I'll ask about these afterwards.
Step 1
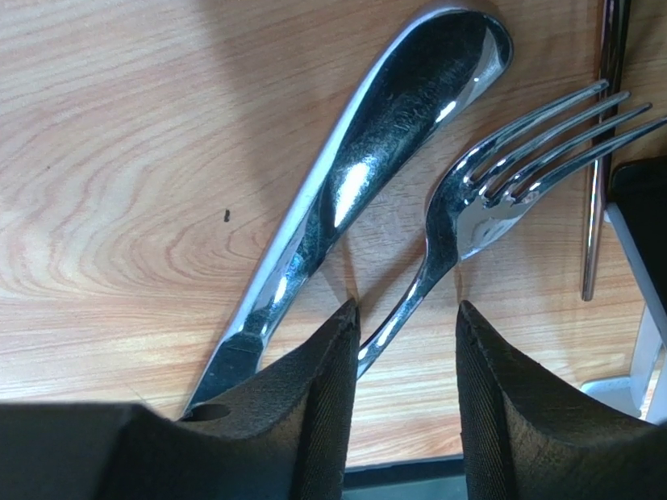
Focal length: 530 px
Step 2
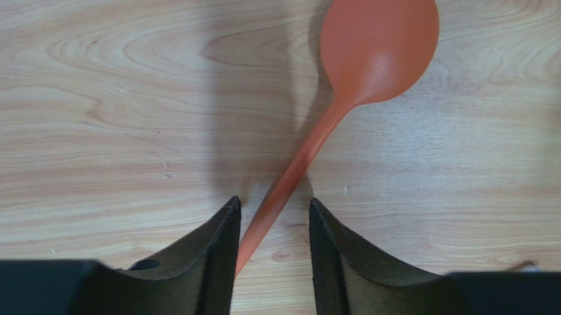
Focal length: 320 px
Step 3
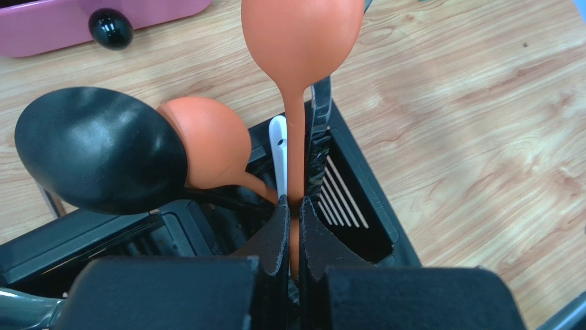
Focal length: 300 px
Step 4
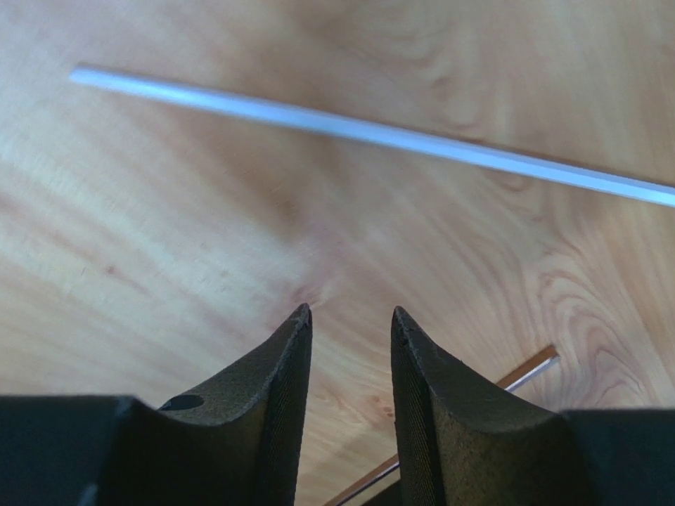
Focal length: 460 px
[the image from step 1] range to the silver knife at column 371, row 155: 103 millimeters.
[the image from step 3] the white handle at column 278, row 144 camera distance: 147 millimeters.
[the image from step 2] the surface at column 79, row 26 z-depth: 120 millimeters.
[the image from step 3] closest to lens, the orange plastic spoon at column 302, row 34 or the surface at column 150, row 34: The orange plastic spoon at column 302, row 34.
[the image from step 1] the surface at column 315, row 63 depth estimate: 92 millimeters.
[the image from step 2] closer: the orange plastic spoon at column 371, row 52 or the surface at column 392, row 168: The orange plastic spoon at column 371, row 52.
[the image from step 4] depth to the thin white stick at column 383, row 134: 152 millimeters.
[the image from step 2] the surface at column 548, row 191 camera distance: 142 millimeters.
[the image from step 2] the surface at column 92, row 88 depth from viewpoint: 131 millimeters.
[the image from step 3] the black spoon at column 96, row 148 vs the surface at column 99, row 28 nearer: The black spoon at column 96, row 148.
